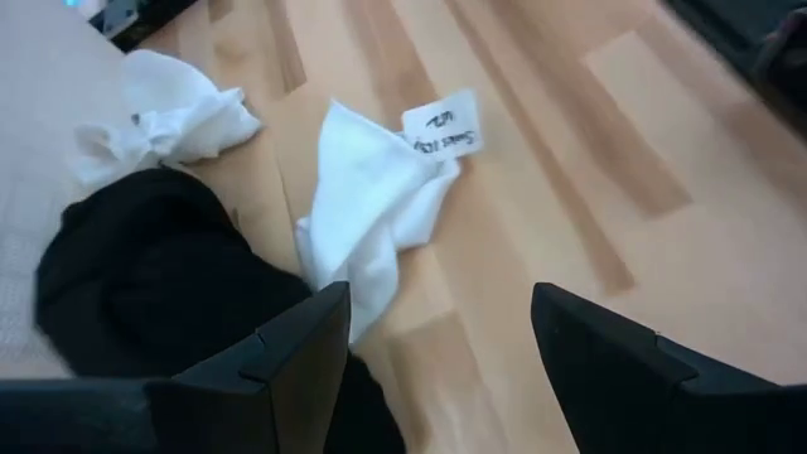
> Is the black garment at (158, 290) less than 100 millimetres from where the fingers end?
No.
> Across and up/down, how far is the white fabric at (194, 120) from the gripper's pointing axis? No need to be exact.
Left by 18 centimetres; up by 3 centimetres.
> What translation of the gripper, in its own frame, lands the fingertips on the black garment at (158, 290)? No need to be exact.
Left by 14 centimetres; down by 5 centimetres; forward by 9 centimetres.
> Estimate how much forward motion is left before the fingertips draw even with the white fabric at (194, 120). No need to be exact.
23 centimetres.
